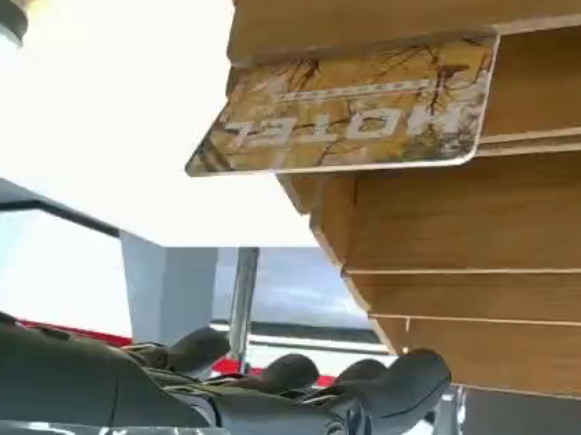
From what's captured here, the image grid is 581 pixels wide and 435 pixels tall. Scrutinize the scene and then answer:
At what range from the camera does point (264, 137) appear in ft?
0.37

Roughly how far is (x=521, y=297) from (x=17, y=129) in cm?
35.9

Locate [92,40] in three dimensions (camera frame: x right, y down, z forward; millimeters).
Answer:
(-96, -86, 289)

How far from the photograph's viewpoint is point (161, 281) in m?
1.45

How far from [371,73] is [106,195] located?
1.520 ft

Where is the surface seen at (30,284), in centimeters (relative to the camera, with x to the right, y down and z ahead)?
(-150.7, 39.2, 345.6)

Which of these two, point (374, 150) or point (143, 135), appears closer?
point (374, 150)

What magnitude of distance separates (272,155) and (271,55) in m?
0.03

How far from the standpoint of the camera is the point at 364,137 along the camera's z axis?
10.2cm

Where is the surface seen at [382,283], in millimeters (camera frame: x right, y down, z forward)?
(32, 23, 208)

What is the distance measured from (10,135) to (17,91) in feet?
0.27

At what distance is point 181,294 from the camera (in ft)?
4.86

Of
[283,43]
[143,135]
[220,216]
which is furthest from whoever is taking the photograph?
[220,216]

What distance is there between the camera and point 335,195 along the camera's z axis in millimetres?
188

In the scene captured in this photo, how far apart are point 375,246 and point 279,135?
0.09 m

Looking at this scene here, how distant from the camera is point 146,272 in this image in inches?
59.04

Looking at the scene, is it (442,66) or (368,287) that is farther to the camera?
(368,287)

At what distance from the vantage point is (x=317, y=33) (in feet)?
0.42

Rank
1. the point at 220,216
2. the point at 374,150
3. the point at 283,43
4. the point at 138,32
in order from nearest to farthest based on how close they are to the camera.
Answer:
the point at 374,150
the point at 283,43
the point at 138,32
the point at 220,216

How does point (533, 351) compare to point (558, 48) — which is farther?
point (533, 351)

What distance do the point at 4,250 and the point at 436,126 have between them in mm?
3839

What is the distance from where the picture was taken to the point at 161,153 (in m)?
0.42

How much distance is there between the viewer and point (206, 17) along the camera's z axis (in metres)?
0.26
